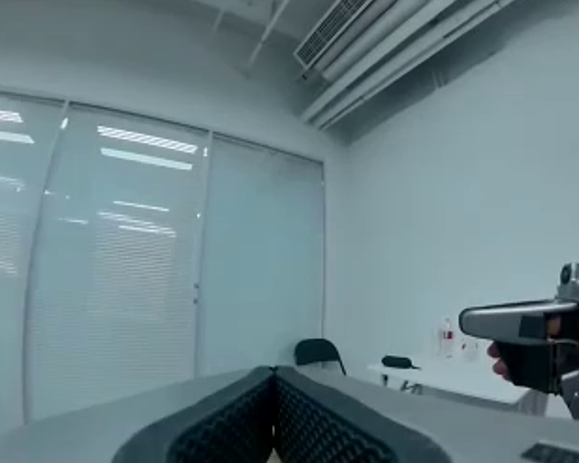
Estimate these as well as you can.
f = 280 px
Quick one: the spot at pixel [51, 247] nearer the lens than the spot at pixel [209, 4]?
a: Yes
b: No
a: Yes

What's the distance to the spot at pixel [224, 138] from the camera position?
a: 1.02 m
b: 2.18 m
b: 2.18 m

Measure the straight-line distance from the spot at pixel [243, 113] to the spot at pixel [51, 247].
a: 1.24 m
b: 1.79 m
b: 1.79 m

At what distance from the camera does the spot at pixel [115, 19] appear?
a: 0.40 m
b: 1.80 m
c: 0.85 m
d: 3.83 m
b: 1.80 m

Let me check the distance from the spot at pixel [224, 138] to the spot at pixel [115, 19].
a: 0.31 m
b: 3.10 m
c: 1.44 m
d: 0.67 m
c: 1.44 m

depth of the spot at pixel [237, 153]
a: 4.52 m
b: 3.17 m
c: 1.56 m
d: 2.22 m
d: 2.22 m

